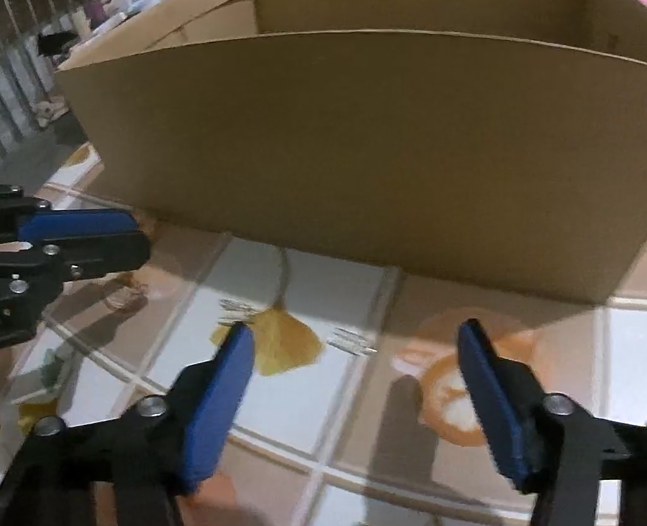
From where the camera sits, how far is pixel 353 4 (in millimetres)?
280

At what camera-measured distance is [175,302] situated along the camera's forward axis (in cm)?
20.1

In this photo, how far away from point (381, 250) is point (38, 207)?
16.8cm

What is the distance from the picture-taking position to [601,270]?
12.7cm

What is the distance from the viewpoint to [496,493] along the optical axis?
0.115 meters

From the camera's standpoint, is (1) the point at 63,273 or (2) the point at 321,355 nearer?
(1) the point at 63,273

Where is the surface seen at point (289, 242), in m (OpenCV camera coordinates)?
(-0.018, -0.011, 0.203)

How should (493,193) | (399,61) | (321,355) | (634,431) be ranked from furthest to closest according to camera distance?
(321,355) > (493,193) > (399,61) > (634,431)

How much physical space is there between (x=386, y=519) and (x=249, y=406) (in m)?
0.074

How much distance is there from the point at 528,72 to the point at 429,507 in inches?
5.67

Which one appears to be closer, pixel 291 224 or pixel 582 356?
pixel 582 356

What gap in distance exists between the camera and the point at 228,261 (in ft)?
0.694

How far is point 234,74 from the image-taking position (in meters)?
0.119

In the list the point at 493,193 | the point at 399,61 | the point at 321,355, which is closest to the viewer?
the point at 399,61

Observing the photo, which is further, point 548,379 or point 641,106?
point 548,379

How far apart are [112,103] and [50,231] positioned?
0.068 metres

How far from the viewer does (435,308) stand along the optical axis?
0.169 meters

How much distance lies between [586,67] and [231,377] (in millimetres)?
124

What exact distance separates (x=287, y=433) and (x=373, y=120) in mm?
122

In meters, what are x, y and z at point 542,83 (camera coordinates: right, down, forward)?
(0.055, -0.046, 0.080)

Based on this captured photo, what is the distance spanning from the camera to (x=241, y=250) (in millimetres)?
215

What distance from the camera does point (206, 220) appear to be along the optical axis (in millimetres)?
218

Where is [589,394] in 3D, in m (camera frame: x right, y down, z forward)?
(0.107, 0.056, 0.125)
